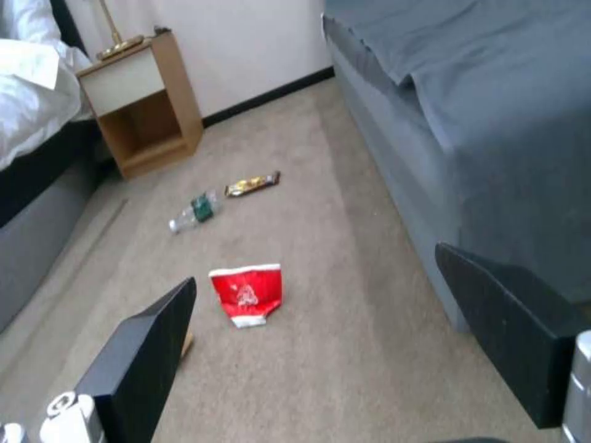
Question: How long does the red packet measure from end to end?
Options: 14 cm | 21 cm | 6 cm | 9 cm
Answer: 14 cm

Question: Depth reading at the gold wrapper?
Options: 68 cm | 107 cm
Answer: 107 cm

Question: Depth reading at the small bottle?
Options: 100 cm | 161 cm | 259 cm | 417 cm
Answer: 100 cm

